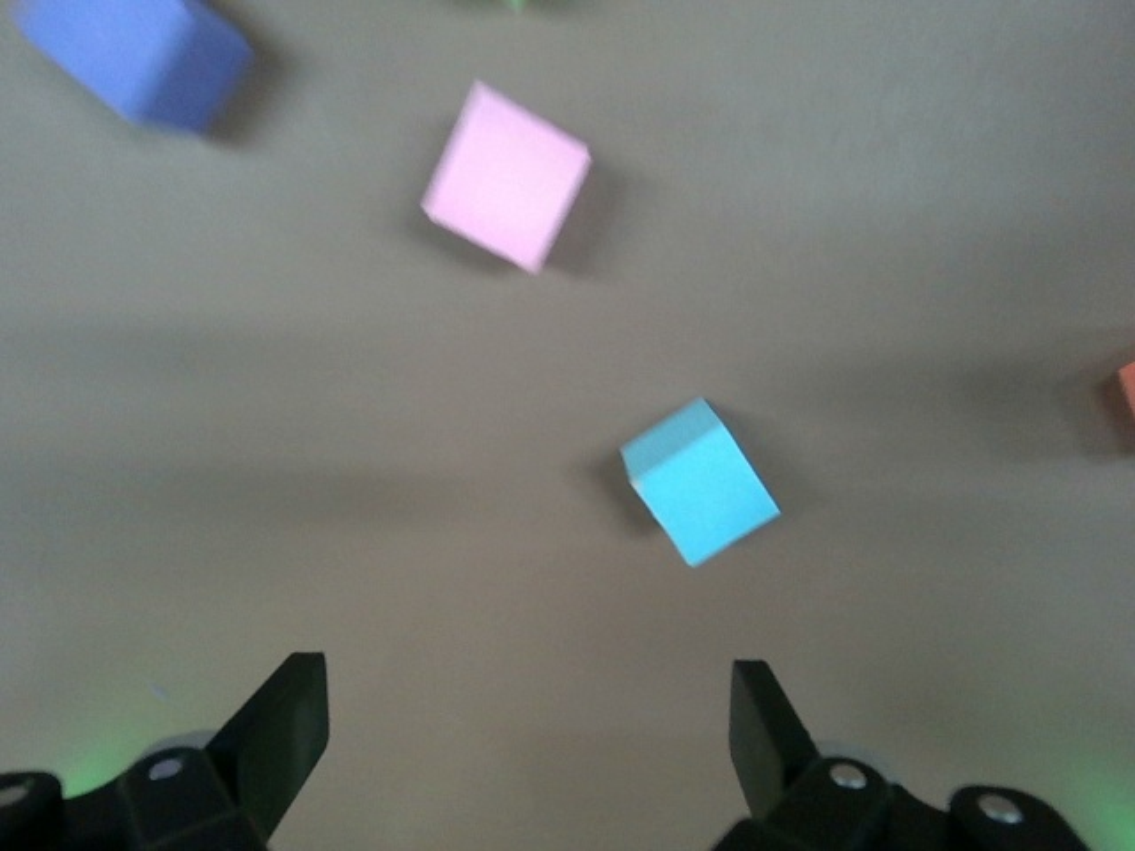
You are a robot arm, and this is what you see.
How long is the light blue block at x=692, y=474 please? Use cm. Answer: about 8.1 centimeters
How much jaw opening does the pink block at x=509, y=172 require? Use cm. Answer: about 6.3 centimeters
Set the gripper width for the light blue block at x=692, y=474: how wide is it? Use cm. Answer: about 5.6 centimeters
